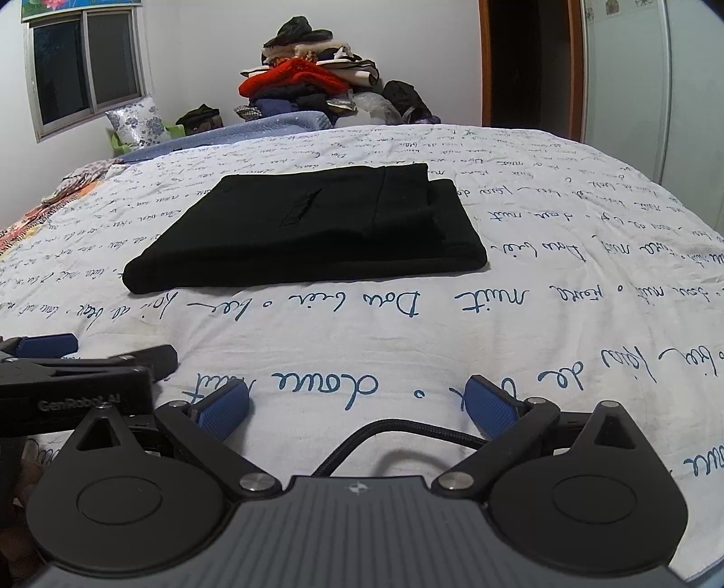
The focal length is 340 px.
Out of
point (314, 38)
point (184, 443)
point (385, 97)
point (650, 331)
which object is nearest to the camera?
point (184, 443)

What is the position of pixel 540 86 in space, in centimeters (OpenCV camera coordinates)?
(200.6, -241.2, 277.0)

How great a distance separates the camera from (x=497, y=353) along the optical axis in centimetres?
15.7

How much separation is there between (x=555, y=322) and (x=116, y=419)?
20.2cm

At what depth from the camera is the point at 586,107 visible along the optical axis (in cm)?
108.8

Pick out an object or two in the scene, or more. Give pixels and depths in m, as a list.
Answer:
- bedspread [453, 326]: 0.177 m

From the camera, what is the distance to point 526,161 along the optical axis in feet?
1.469

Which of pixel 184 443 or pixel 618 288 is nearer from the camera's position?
pixel 184 443

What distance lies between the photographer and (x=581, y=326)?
0.161 m

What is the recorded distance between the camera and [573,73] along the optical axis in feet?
3.383

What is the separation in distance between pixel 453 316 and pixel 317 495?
0.476 feet

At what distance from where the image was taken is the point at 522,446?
67 millimetres

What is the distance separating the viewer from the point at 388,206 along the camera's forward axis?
0.256m

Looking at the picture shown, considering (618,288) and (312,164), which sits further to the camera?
(312,164)

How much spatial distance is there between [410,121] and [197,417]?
242.5 centimetres

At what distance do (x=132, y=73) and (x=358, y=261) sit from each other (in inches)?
124.85

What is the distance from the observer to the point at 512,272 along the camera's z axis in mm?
213

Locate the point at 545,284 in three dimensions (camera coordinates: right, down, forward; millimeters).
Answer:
(122, -13, 197)
